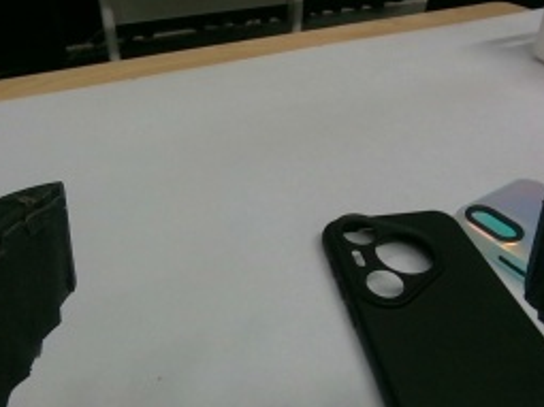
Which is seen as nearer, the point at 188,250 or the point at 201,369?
the point at 201,369

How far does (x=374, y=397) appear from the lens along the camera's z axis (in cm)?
18.9

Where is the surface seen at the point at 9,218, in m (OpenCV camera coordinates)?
(-0.043, 0.002, 0.074)

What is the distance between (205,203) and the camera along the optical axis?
0.922ft

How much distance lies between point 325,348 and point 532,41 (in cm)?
47.6

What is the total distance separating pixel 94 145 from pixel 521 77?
389 mm

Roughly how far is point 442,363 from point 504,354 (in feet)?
0.089

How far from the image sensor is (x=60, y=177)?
0.975 feet

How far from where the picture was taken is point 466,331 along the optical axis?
0.203 metres

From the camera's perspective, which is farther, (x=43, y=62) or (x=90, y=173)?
(x=43, y=62)

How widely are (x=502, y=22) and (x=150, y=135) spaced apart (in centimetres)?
47.0

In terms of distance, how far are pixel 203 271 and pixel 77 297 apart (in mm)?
62

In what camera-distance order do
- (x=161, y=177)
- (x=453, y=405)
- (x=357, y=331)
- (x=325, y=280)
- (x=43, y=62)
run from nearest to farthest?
(x=453, y=405) → (x=357, y=331) → (x=325, y=280) → (x=161, y=177) → (x=43, y=62)

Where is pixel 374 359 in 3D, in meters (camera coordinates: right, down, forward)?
(0.042, 0.064, 0.194)

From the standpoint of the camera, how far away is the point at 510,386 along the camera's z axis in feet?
0.605

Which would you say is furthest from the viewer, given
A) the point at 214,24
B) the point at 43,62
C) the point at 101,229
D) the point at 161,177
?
the point at 214,24

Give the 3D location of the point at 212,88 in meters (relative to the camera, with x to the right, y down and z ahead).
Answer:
(-0.053, -0.103, 0.407)

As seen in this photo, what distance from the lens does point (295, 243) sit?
0.256m

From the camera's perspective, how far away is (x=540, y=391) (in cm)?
18.4

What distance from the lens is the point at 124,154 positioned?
0.320 m

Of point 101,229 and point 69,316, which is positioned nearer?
point 69,316

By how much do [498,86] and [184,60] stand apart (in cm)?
31.5

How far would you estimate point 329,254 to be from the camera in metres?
0.240
